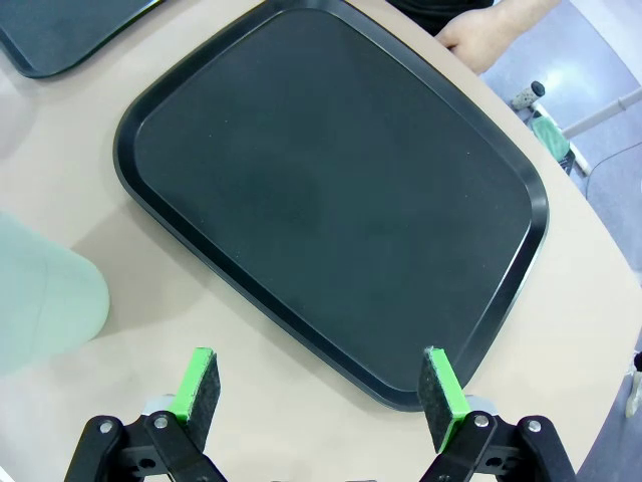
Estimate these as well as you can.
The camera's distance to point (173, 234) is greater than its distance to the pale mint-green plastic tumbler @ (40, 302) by 11cm.
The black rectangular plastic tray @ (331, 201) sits 28cm from the camera.
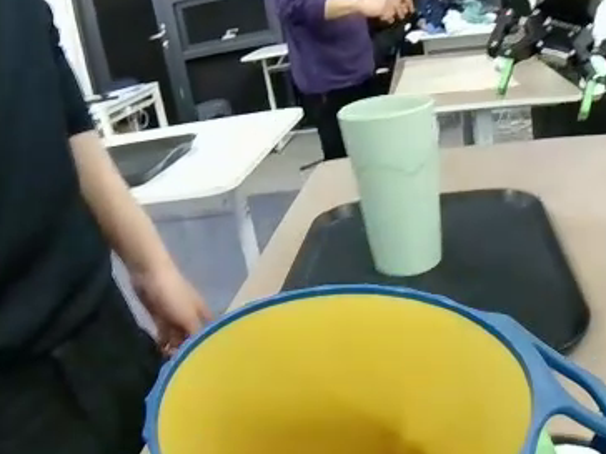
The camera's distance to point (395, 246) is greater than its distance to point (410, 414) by 42cm.
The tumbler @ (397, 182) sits 52cm from the camera.
